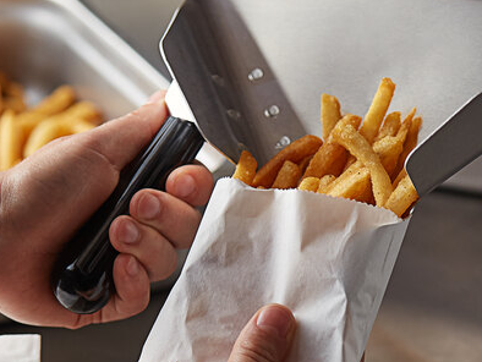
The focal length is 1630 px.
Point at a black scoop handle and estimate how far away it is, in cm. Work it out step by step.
Pixel: (93, 236)
Edge pixels: (61, 302), (184, 121)
Size in pixels = √((184 - 61)² + (302 - 121)²) = 219 px
True size ≈ 12.1 cm
Distance = focal length × true size / size in pixels = 1630 × 12.1 / 219 = 90.1 cm
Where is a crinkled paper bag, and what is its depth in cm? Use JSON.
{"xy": [288, 274], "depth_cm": 82.3}
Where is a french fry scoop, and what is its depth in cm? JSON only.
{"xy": [356, 42], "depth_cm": 90.7}
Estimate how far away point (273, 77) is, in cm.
91.2
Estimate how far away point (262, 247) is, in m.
0.832
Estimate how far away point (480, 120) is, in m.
0.836
